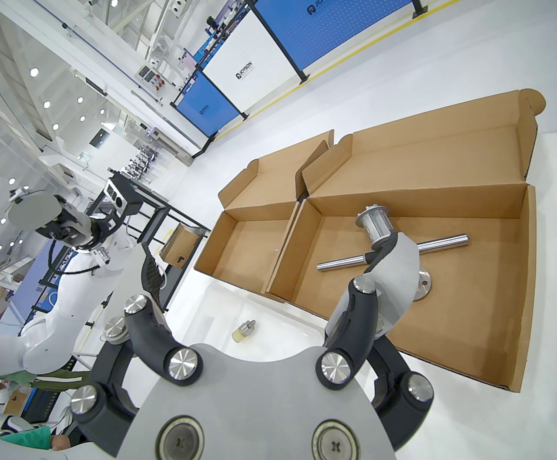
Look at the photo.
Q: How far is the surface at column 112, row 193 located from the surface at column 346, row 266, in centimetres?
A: About 42.7 centimetres
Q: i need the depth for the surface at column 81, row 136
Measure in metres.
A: About 4.200 metres
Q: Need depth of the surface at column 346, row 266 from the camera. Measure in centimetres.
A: About 38.0 centimetres
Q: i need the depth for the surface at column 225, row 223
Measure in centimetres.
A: About 67.2 centimetres
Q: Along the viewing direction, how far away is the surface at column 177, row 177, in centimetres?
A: About 433.3 centimetres
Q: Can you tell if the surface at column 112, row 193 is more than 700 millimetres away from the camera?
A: No
